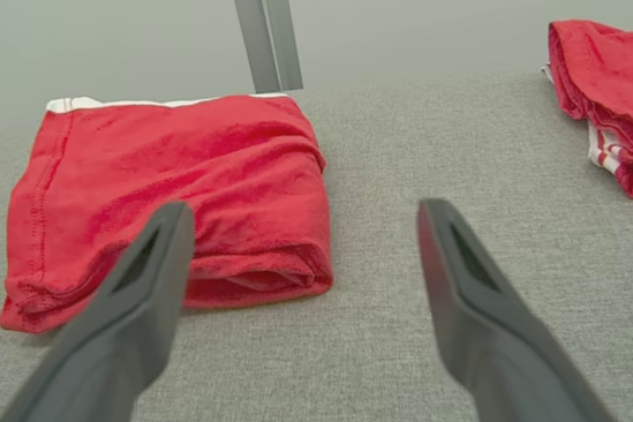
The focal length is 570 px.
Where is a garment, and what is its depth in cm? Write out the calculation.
Location: (91, 189)
Edge pixels: (8, 217), (326, 198)
Apparent size = √((326 - 8)² + (217 - 198)²) = 319 px
Physical size ≈ 16.4 cm
Depth = focal length × physical size / apparent size = 570 × 16.4 / 319 = 29.3 cm
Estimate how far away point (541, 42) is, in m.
0.771
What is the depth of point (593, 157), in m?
0.313
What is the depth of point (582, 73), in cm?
37.1
